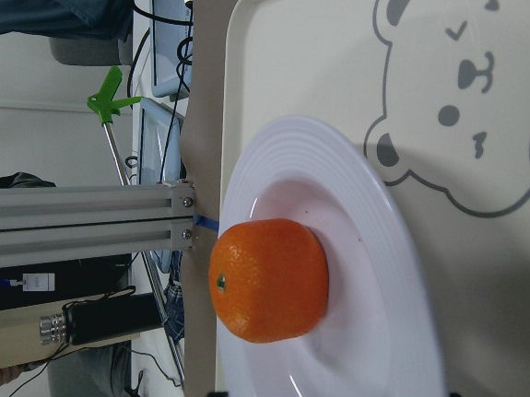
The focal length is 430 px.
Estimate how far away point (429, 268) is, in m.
0.19
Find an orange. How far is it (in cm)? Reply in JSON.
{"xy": [269, 265], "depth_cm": 21.5}
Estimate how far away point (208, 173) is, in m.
0.40
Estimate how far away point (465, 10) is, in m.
0.17
